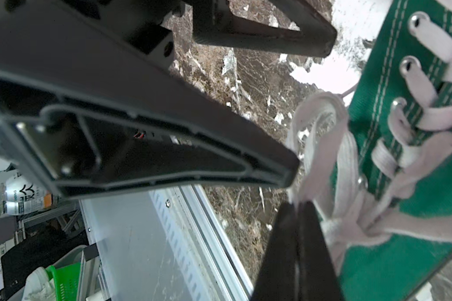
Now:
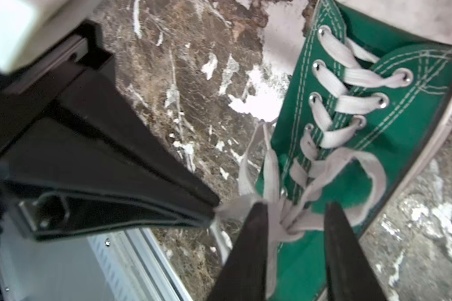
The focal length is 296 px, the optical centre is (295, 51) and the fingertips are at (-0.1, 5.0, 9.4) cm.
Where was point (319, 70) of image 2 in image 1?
[419, 25]
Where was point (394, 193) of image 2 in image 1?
out of view
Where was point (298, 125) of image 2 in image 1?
[382, 99]
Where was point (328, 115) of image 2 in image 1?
[432, 86]
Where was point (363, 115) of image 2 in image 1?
out of view
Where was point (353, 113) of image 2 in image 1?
out of view
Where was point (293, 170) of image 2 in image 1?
[376, 156]
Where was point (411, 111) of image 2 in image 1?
out of view
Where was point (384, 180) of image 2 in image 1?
out of view
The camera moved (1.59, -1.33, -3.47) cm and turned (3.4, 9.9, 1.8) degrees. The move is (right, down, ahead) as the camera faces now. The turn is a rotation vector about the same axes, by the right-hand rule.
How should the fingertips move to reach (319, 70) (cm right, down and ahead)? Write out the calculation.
In image 1: (419, 25)
Lens distortion: small
With the camera's turn undone = (419, 25) rotated by (-3.4, -9.9, -1.8) degrees = (362, 41)
Disparity in x = 362 - 319 = 43 px
Pixels from centre = 362 - 295 = 67 px
Depth = (focal length * move right - pixels from centre * move ahead) / disparity = (296 * 1.59 - 67 * (-3.47)) / 43 = (470.64 - (-232.49)) / 43 = 703.13 / 43 = 16.4 cm
Right of the camera = (x - centre x) * depth / focal length = (319 - 295) * 16.4 / 296 = 1.3 cm
Down from the camera = (y - centre y) * depth / focal length = (70 - 51) * 16.4 / 296 = 1.1 cm
From the fingertips = (right, down, depth) - fingertips = (1.3, 1.1, 16.4) - (-0.1, 5.0, 9.4) = (1.4, -3.9, 7.0) cm
Between the fingers? no
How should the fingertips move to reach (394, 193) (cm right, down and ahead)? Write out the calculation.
In image 1: out of view, so can't triangulate
Estimated depth ≈ 15.8 cm
Right of the camera ≈ 5.3 cm
Down from the camera ≈ 7.1 cm
From the fingertips = (right, down, depth) - fingertips = (5.3, 7.1, 15.8) - (-0.1, 5.0, 9.4) = (5.4, 2.1, 6.4) cm
Between the fingers? no
